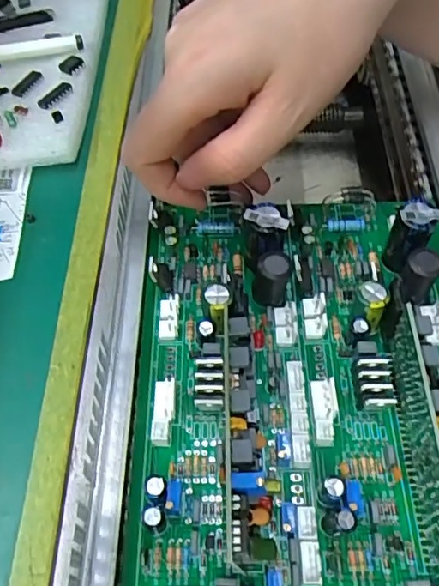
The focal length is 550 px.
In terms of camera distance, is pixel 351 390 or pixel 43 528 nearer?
pixel 43 528

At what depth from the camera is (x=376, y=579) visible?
0.178m

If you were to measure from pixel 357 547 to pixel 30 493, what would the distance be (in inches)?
4.35

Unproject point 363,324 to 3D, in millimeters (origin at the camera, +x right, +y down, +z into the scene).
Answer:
(56, 13, 216)

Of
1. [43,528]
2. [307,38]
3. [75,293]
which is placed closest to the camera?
[43,528]

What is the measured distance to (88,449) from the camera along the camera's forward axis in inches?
7.64

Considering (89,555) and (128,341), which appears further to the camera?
(128,341)

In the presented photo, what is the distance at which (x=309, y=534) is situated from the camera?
18.0cm

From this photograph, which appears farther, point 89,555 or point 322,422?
point 322,422

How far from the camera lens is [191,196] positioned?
237 millimetres

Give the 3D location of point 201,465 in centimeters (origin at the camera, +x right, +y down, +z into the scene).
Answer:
(-0.7, 6.3, 19.9)

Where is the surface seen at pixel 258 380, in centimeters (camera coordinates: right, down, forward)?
(1.5, 3.5, 21.9)

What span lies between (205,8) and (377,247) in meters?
0.124

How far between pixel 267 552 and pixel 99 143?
19.9 cm

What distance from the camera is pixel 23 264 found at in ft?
0.789

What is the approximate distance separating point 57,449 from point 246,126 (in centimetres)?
13.4

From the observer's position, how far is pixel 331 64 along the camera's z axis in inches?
7.98

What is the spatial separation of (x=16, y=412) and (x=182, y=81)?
135mm

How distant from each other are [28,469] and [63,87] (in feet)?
0.616

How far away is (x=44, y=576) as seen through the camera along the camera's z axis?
0.162 metres

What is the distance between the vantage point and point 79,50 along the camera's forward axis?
0.298 metres

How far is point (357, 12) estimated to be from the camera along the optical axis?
19.9 cm

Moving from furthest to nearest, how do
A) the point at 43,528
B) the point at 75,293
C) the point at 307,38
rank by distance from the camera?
1. the point at 75,293
2. the point at 307,38
3. the point at 43,528
